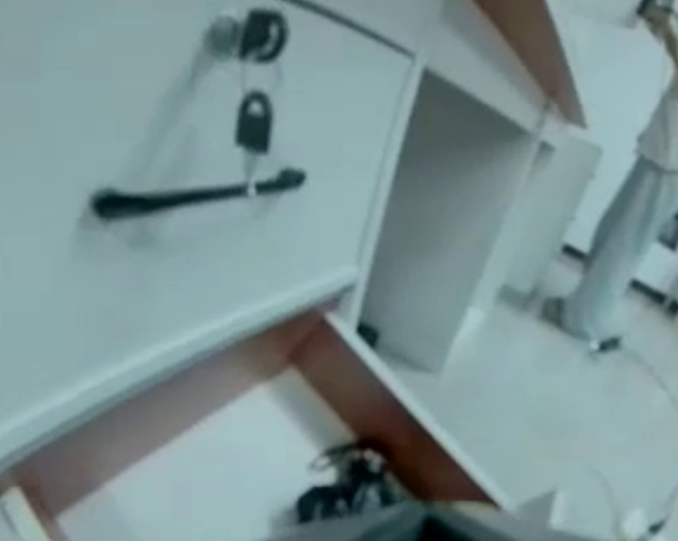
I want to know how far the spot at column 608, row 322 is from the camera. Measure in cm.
114.0

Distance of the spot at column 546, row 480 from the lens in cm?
61.4

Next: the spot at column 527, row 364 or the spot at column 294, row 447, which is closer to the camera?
spot at column 294, row 447

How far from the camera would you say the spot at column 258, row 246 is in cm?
21.7

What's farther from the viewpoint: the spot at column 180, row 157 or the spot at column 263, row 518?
spot at column 263, row 518

